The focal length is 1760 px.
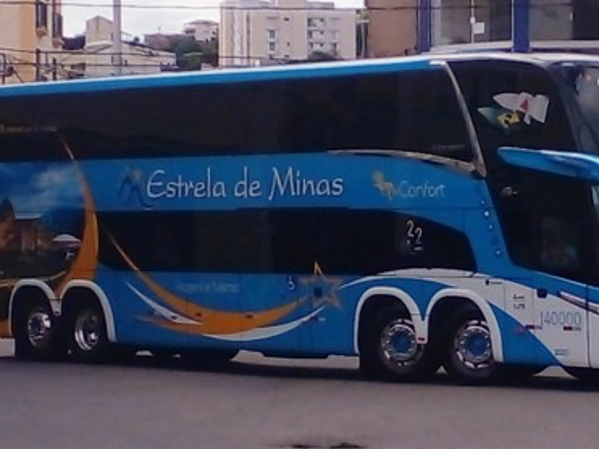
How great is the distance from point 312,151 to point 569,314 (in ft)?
14.2

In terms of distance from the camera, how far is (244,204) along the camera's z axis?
24356 mm

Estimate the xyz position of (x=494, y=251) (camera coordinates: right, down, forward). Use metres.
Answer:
(2.43, 0.33, 21.91)

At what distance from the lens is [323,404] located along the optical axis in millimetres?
20316

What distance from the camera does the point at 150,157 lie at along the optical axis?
25.5 m

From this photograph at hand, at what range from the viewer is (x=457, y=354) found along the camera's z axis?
22.5 m

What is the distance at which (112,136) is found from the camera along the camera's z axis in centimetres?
2606

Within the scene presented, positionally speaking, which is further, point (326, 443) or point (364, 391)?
point (364, 391)

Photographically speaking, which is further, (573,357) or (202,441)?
(573,357)

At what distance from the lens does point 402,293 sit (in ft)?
74.6

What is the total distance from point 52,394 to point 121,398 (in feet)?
3.10

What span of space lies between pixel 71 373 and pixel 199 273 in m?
2.28

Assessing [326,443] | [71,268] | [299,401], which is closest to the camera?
[326,443]

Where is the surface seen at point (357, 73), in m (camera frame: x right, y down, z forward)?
(0.76, -1.98, 23.08)

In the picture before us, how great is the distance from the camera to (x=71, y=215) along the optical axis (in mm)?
26613

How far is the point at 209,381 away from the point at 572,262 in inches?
216

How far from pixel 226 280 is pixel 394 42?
43.2 m

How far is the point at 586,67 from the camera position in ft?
70.4

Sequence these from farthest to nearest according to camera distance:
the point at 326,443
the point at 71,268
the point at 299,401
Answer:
1. the point at 71,268
2. the point at 299,401
3. the point at 326,443

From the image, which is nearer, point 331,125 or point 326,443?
point 326,443

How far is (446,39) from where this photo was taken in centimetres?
4529

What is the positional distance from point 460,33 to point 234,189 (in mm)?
21579

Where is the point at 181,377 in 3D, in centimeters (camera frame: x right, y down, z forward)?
(-165, 214, 2484)
